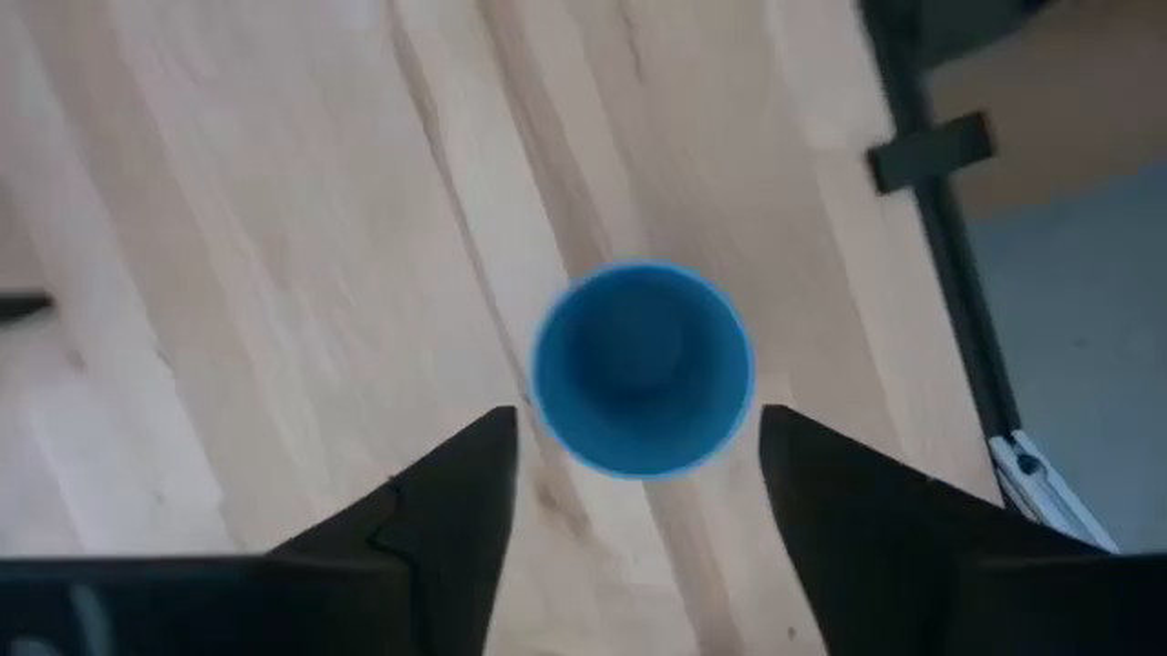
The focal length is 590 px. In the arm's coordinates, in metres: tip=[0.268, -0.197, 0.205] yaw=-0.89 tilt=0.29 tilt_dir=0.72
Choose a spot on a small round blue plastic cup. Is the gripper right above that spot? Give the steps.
Small round blue plastic cup: at (642, 376)
Where the gripper would land: (613, 345)
Error right in the image: about 0.016 m
Error up in the image: about -0.017 m
Image right, in the arm's axes = (cos(yaw), sin(yaw)) = (cos(-0.89), sin(-0.89)) = (0.629, -0.777)
Image up, in the arm's axes = (-sin(yaw), cos(yaw)) = (0.777, 0.629)
Move = error right * image right + error up * image up = 0.016 * (0.629, -0.777) + (-0.017) * (0.777, 0.629) = (-0.003, -0.023) m
New position = tip + move = (0.268, -0.197) + (-0.003, -0.023) = (0.265, -0.220) m
Distance to move = sqrt((-0.003)^2 + (-0.023)^2) = 0.023 m
Lined up (within 0.02 m)? 0.023 >= 0.02, so no
